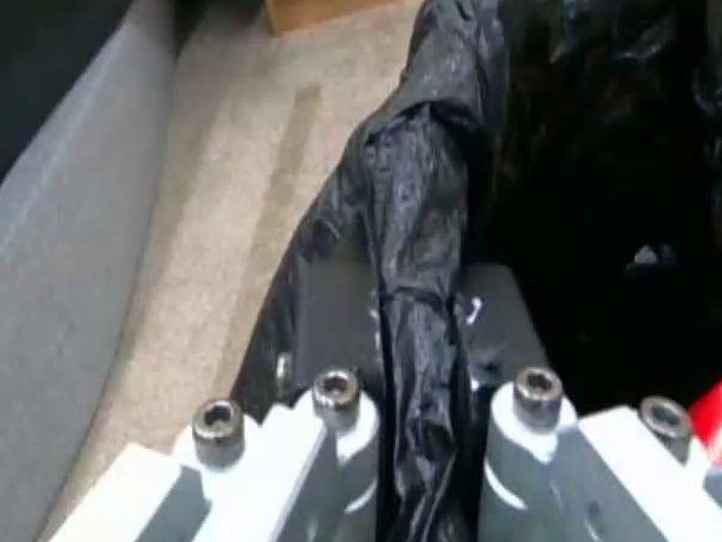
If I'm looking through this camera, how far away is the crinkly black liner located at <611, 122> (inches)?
I'd say 6.7 in.
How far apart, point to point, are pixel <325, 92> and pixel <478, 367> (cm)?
Estimated: 84.6 cm.
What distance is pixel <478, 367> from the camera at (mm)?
Somewhere near 103 mm.
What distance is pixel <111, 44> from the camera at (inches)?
Its depth is about 29.5 in.
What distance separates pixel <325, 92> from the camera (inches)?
Looks like 36.0 in.
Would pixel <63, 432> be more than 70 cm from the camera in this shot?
No.
